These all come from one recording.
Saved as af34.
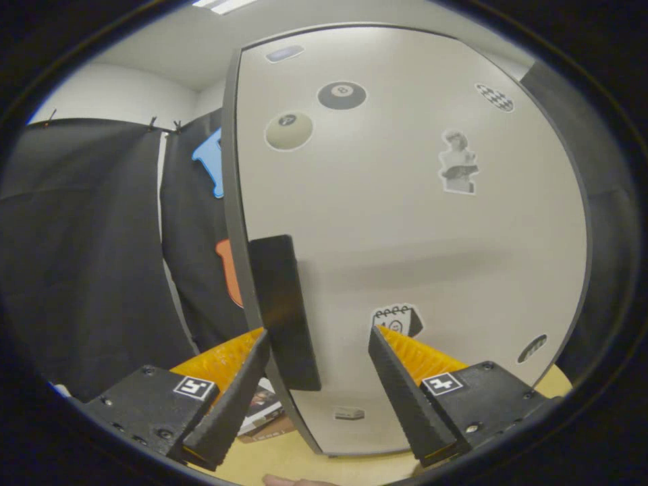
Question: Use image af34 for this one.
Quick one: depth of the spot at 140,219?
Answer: 0.702 meters

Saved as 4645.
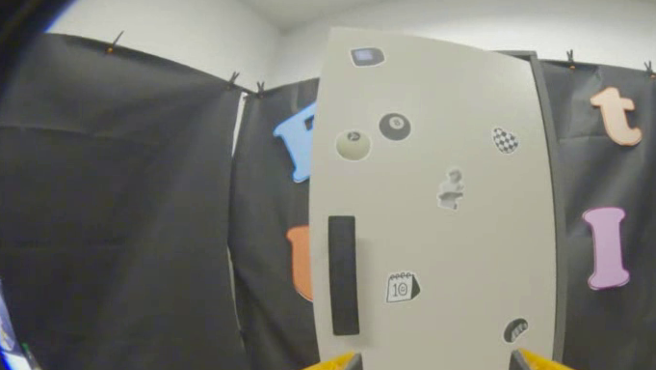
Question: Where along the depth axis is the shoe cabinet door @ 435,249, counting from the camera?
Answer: 0.351 meters

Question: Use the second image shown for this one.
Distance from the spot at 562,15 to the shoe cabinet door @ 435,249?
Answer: 1.863 meters

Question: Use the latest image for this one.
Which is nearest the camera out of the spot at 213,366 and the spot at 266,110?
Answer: The spot at 213,366

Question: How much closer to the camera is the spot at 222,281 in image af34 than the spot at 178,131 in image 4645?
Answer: 0.314 meters

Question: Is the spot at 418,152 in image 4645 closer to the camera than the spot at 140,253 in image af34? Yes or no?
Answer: Yes

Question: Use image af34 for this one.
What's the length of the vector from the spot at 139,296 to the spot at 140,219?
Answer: 0.394 meters

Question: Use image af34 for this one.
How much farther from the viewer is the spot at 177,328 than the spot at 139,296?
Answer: 0.131 meters

